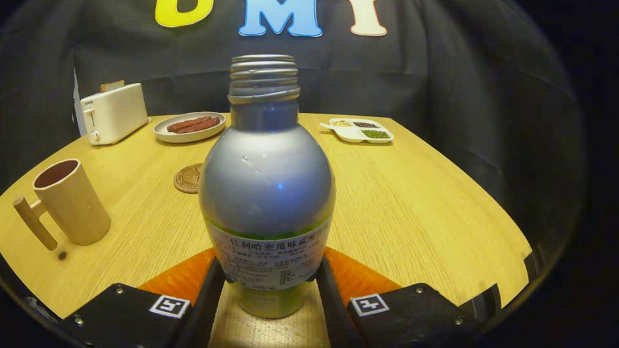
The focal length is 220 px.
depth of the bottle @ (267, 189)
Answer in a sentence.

From where the picture was taken, the bottle @ (267, 189) is about 0.073 metres away.

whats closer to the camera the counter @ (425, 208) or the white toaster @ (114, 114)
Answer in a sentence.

Looking at the counter @ (425, 208) and the white toaster @ (114, 114), the camera sits closer to the counter.

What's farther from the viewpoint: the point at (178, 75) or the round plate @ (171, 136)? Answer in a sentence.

Looking at the point at (178, 75) and the round plate @ (171, 136), the one further back is the point at (178, 75).

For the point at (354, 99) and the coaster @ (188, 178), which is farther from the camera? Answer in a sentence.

In terms of distance to the camera, between the point at (354, 99) and the coaster @ (188, 178) the larger belongs to the point at (354, 99).

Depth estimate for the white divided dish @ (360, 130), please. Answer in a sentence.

The estimated depth of the white divided dish @ (360, 130) from the camera is 0.500 metres.

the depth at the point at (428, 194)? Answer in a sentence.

Seen from the camera, the point at (428, 194) lies at a depth of 0.303 metres.

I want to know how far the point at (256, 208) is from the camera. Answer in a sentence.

The camera is separated from the point at (256, 208) by 0.074 metres.

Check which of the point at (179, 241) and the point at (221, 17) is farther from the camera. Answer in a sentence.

Between the point at (179, 241) and the point at (221, 17), the object deeper in the scene is the point at (221, 17).

